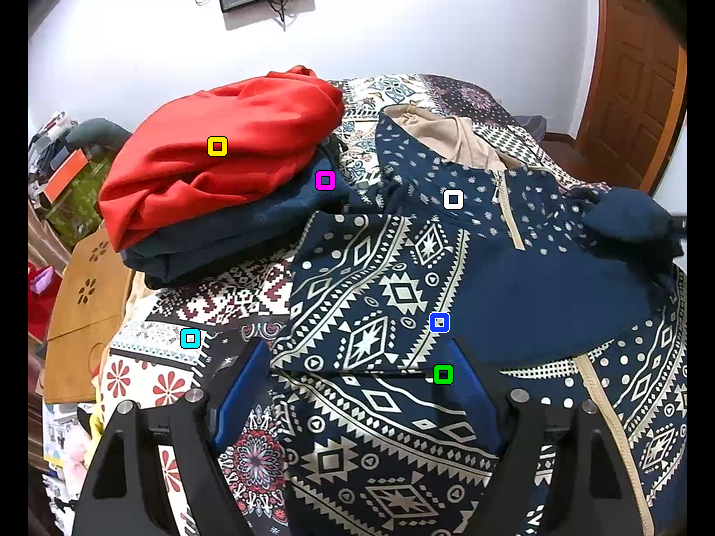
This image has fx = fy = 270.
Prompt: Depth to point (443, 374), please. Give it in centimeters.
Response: 16.7 centimetres

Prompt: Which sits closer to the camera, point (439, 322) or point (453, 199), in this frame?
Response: point (439, 322)

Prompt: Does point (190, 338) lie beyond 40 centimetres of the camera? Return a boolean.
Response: false

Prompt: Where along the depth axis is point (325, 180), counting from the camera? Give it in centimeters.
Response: 21.4 centimetres

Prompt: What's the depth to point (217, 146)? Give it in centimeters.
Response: 15.6 centimetres

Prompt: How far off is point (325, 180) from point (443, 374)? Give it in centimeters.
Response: 17.6 centimetres

